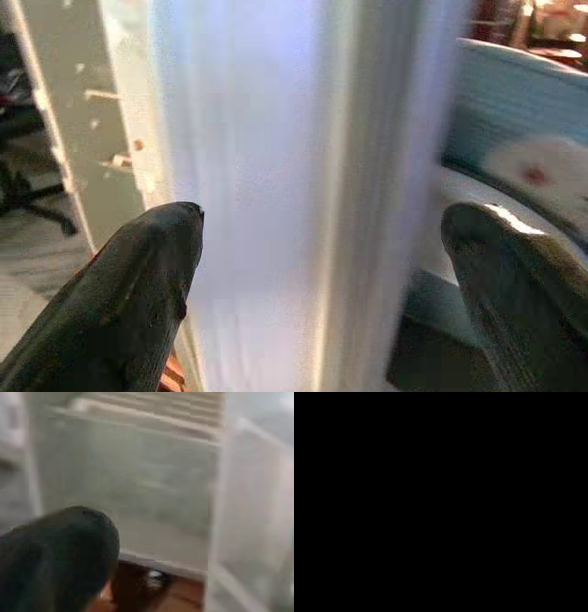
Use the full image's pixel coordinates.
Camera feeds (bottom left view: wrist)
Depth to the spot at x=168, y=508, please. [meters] Its depth is about 0.880m.
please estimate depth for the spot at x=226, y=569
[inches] It's roughly 23.0in from the lens.
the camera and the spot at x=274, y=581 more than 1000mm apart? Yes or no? No.
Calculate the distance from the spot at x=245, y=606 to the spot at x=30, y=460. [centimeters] Estimated: 46.1cm.
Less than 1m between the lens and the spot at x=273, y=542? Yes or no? Yes.
